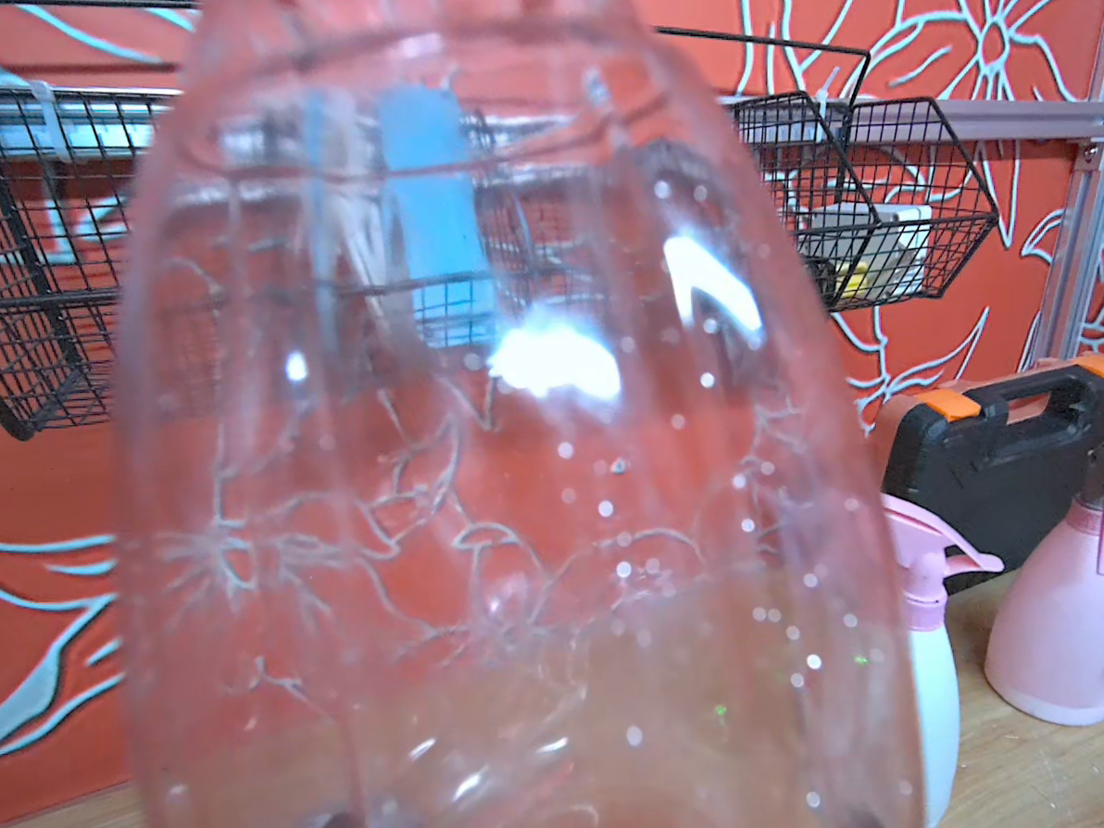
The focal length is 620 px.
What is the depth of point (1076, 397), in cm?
53.6
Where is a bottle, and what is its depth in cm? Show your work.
Pixel: (1060, 641)
Edges: (1044, 719), (1101, 447)
Size in the image = √((1101 - 1044)² + (719 - 447)²) = 278 px
Physical size ≈ 18.4 cm
Depth = focal length · physical size / size in the image = 620 · 18.4 / 278 = 41.0 cm
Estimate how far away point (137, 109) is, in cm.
32.3
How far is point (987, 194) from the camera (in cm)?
63.2
